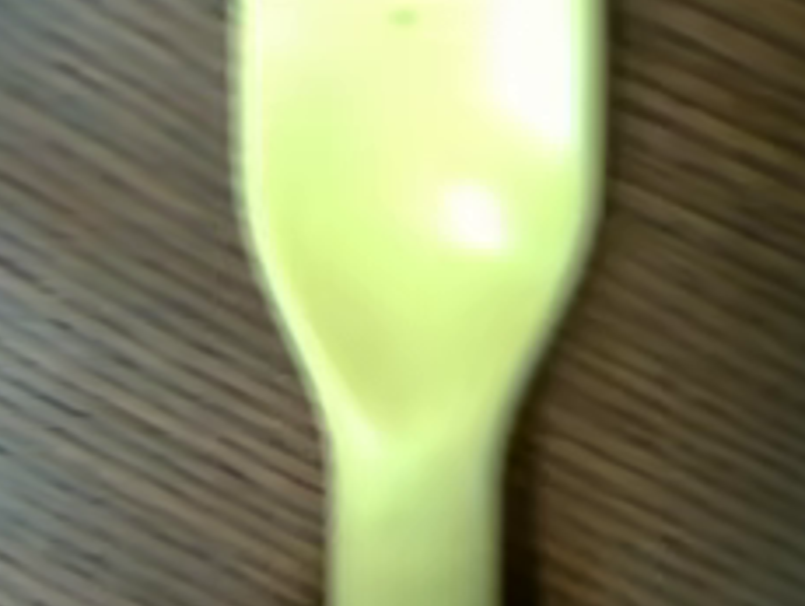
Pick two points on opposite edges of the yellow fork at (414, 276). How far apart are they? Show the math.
Real span ≈ 2.4 cm
Opposite edges: (257, 276), (579, 276)
Span in the image = 579 - 257 = 322 px
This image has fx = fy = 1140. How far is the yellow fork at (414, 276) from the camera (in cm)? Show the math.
Depth = focal length × real span / span in the image = 1140 × 2.4 / 322 = 8.5 cm
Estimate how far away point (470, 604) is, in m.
0.089
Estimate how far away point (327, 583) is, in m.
0.100
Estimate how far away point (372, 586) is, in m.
0.088
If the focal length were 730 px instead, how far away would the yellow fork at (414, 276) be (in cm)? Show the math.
Depth = focal length × real span / span in the image = 730 × 2.4 / 322 = 5.4 cm
